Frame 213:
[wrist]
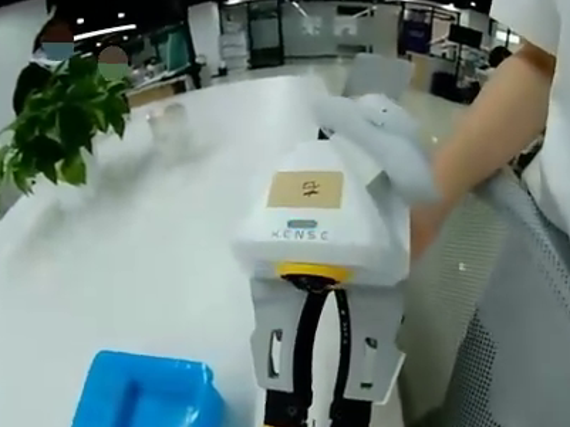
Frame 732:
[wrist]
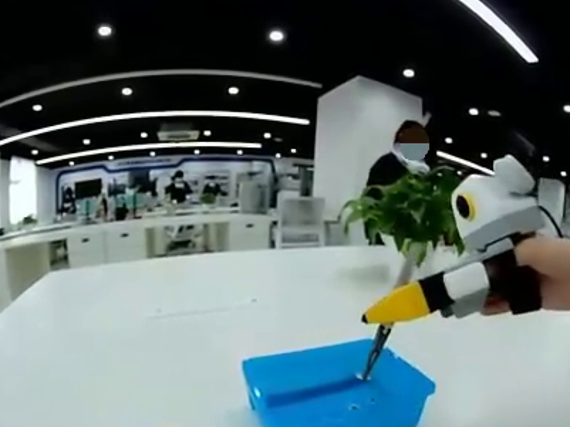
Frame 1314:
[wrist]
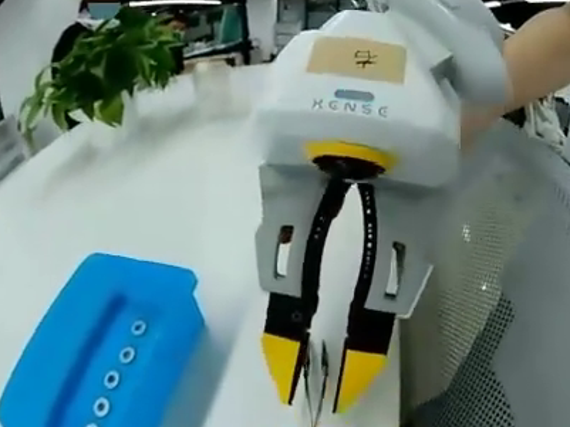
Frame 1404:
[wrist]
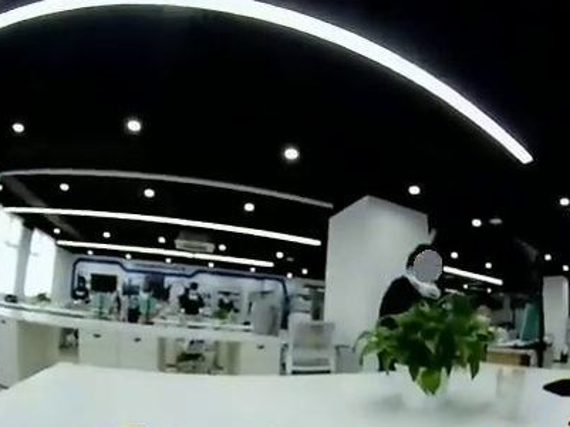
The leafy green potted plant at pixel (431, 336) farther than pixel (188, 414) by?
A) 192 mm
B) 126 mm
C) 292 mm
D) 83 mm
D)
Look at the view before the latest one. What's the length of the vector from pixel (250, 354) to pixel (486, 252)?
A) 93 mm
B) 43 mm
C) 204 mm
C)
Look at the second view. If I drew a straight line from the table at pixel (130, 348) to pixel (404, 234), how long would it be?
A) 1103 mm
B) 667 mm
B)
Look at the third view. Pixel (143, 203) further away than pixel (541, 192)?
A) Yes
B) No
A)
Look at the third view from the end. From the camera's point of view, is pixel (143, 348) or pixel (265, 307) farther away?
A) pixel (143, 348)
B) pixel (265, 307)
B)
